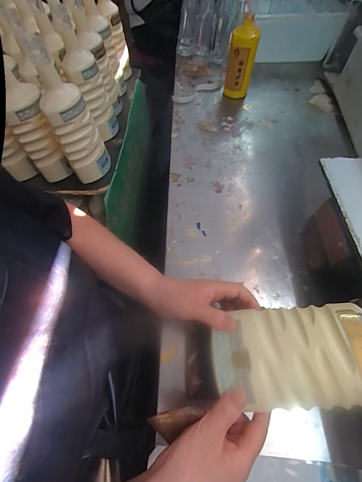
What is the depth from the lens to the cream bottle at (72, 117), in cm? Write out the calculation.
Edge pixels: (26, 33), (101, 178)
Real size across the view ~ 32.1 cm
Size in pixels = sqrt((101 - 26)**2 + (178 - 33)**2) = 163 px
Focal length ~ 220 px
Depth = focal length * real size / size in pixels = 220 * 32.1 / 163 = 43.3 cm
